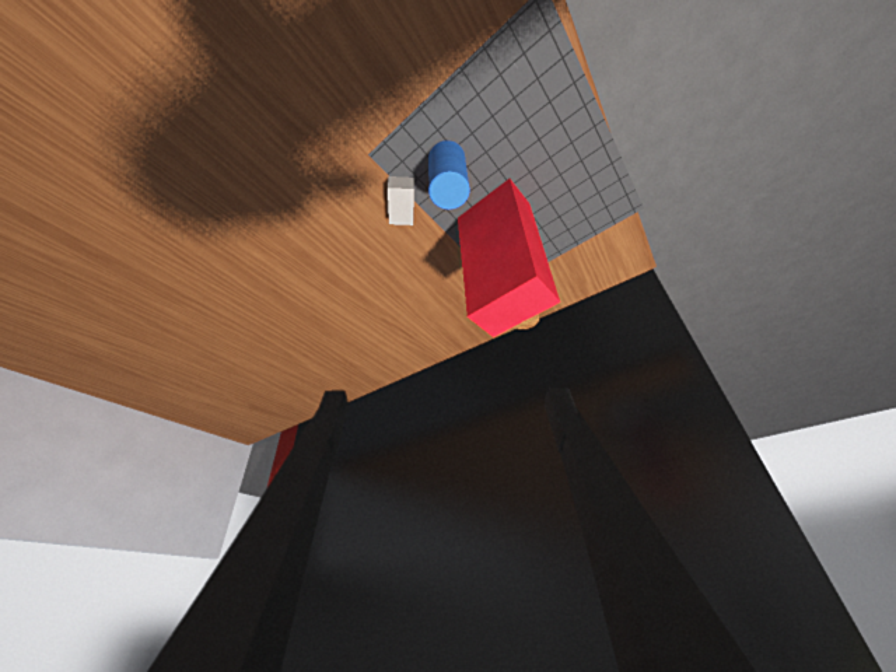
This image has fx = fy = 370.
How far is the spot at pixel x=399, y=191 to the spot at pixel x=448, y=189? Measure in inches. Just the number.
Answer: 3.2
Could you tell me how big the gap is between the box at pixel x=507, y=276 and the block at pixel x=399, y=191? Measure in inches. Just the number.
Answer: 2.4
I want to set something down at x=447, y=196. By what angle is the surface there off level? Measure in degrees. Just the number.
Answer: 0
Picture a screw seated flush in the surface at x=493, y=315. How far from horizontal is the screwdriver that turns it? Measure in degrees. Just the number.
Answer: 90
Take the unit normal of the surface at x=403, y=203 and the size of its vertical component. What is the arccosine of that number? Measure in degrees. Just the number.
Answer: 0
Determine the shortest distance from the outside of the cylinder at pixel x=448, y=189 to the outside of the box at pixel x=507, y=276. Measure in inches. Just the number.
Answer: 2.0
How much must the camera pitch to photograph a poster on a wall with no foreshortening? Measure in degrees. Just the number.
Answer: 38
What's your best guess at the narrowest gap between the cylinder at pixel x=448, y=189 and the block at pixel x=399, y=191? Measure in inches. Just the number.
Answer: 1.0
